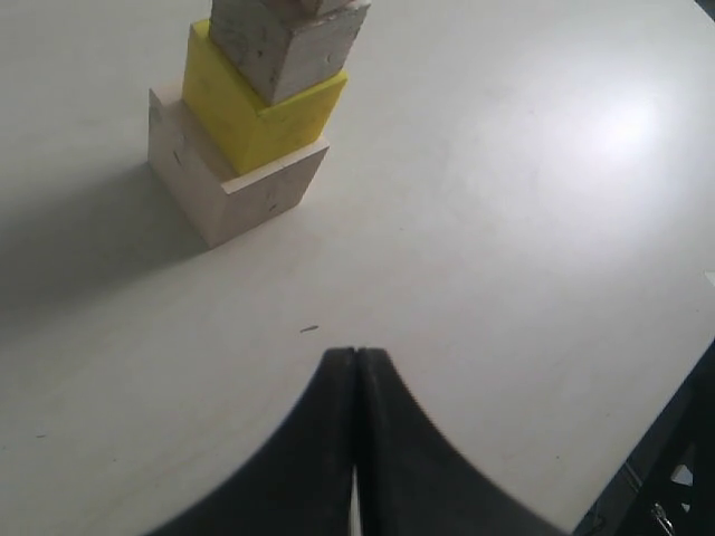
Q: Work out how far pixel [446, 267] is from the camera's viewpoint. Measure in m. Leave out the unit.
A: 0.438
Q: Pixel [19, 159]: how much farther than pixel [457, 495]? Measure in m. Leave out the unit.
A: 0.294
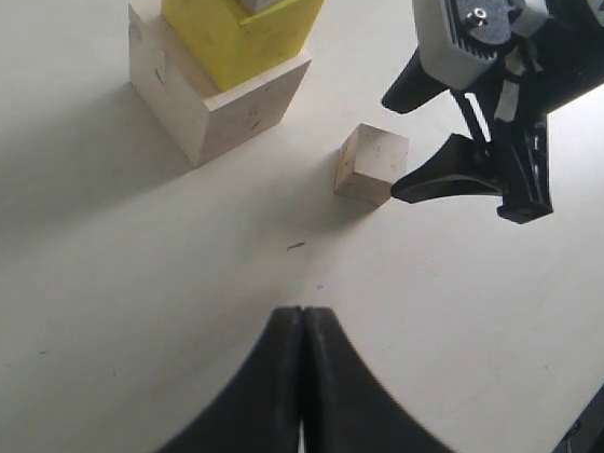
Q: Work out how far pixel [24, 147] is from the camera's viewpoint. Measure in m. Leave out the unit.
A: 0.337
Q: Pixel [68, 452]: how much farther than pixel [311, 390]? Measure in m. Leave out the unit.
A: 0.198
